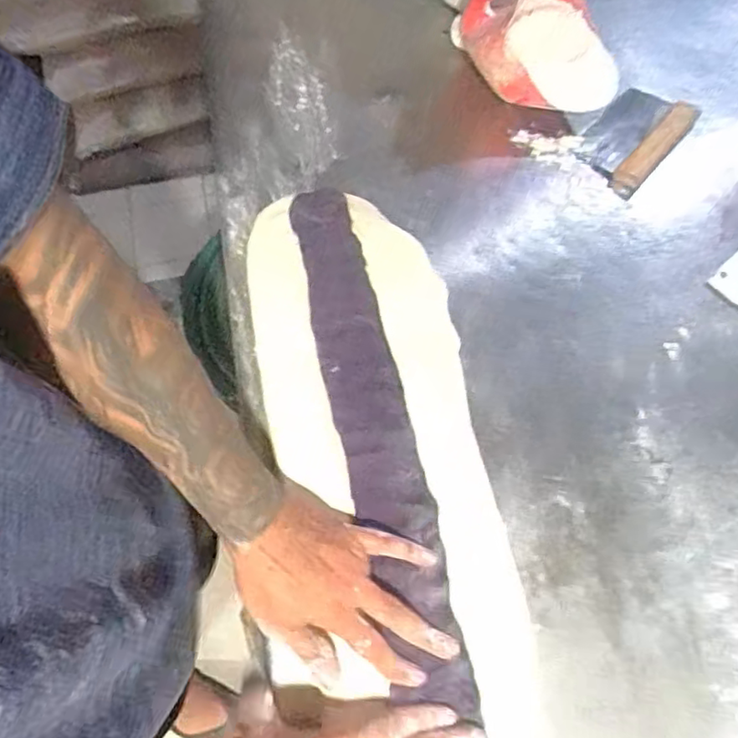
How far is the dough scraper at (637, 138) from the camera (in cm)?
69.0
